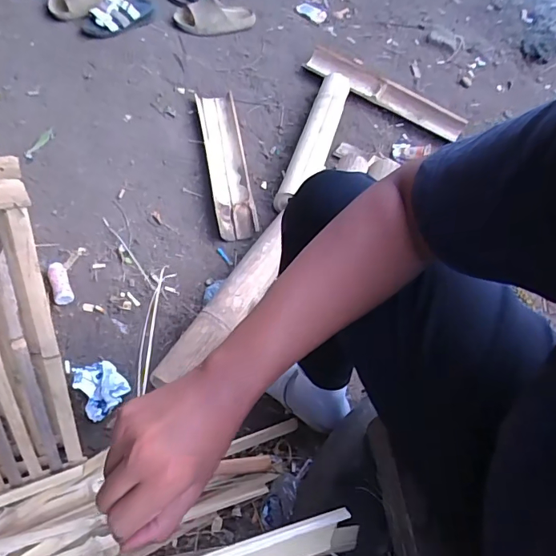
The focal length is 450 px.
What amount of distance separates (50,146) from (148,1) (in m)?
0.63

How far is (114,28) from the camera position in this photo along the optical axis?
130.2 centimetres

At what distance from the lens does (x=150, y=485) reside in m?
0.29

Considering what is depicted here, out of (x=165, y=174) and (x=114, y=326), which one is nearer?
(x=114, y=326)

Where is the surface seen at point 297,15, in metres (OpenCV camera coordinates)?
(0.068, -0.903, 1.555)

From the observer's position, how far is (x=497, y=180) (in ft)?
1.03

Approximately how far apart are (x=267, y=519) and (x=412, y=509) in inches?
12.32

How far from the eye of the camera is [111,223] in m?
1.04

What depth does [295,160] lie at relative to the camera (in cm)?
113.3

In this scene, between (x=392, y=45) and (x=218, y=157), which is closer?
(x=218, y=157)

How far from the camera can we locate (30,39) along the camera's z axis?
1.26m

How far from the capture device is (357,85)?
1359 millimetres

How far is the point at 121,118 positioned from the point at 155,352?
2.133 feet

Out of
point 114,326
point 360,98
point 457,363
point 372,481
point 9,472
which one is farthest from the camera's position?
point 360,98

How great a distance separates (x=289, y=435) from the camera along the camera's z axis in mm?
850

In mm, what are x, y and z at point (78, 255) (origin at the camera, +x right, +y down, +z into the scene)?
(-441, -50, 996)

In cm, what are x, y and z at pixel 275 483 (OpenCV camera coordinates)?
(-0.3, 35.3, 77.7)

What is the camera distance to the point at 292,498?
76.1cm

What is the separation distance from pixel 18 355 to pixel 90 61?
95.2cm

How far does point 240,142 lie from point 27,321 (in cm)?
74.0

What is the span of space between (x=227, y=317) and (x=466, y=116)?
40.31 inches

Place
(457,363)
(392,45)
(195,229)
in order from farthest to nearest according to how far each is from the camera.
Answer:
(392,45) → (195,229) → (457,363)

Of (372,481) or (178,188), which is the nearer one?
(372,481)
